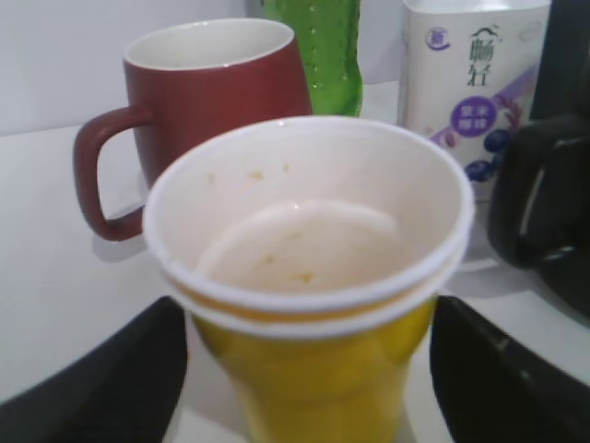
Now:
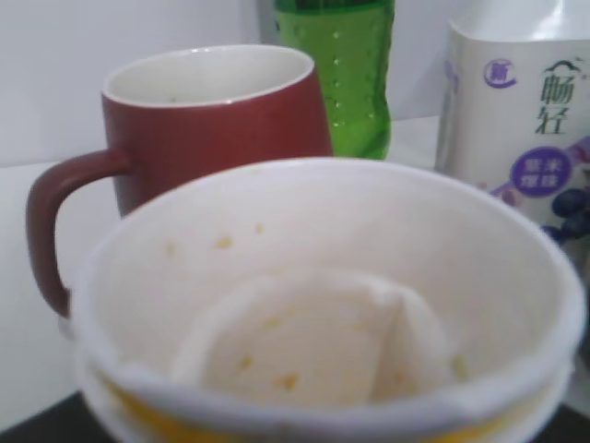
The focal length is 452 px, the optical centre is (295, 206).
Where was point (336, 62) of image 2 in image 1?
[312, 31]
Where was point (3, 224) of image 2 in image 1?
[29, 181]
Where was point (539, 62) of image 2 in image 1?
[467, 29]
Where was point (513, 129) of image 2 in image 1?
[450, 83]
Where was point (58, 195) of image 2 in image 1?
[98, 142]
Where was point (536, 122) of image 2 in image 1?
[467, 76]
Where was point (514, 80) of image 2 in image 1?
[449, 44]
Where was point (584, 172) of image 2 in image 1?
[506, 115]
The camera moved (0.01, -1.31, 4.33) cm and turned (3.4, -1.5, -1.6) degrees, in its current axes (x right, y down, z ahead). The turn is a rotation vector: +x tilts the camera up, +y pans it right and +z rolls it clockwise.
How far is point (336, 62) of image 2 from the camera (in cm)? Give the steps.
In image 1: (312, 31)
Lens distortion: small
Corrected for the turn = (312, 31) rotated by (-3.4, 1.5, 1.6) degrees = (328, 62)
Shift in x = 328 - 336 = -8 px, too small to triangulate
Depth by eye ≈ 20.8 cm
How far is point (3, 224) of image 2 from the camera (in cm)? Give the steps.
In image 1: (29, 181)
Lens distortion: small
Corrected for the turn = (29, 181) rotated by (-3.4, 1.5, 1.6) degrees = (46, 201)
Shift in x = 46 - 3 = 43 px
Pixels from centre = 46 - 295 = -249 px
Depth = (focal length · move right - pixels from centre · move ahead) / shift = (452 · 0.01 - (-249) · 4.33) / 43 = (4.52 - (-1078.17)) / 43 = 1082.69 / 43 = 25.2 cm
